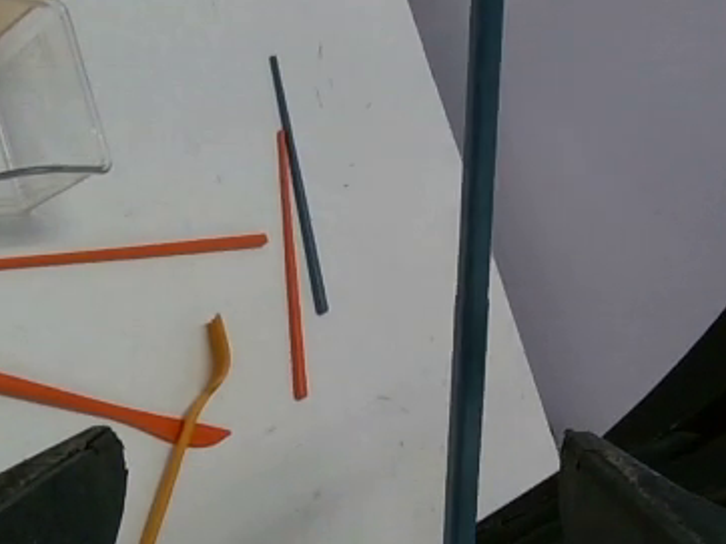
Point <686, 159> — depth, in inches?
About 28.0 in.
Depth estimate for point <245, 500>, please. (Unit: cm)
43.9 cm.
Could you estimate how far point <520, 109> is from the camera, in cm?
It's 78.6 cm away.
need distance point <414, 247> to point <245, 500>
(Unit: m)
Best guess: 0.280 m.
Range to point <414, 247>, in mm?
Depth: 650 mm.
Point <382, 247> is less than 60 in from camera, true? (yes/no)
Yes
